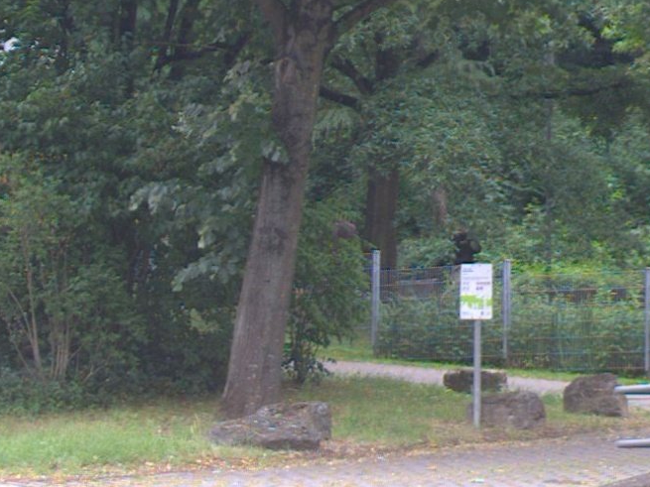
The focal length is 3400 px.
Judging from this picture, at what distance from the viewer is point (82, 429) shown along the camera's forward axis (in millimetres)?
28547

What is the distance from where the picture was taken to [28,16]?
34.9 m

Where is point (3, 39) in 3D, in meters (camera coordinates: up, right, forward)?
(2.10, -3.33, 35.26)

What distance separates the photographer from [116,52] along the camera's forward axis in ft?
119

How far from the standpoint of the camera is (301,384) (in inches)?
1234

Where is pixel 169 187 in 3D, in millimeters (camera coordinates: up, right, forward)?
(538, -1522, 33160)

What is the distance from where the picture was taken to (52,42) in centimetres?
3838

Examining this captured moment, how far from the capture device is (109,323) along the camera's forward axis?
33.2 metres

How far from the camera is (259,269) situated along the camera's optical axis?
31560mm

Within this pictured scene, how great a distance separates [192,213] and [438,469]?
6.16 meters

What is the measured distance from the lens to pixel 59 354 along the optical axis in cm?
3415

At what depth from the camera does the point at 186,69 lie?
3734cm

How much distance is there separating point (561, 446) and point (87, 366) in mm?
5780

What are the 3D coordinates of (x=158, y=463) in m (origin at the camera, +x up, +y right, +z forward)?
(-1.65, -1.26, 25.62)
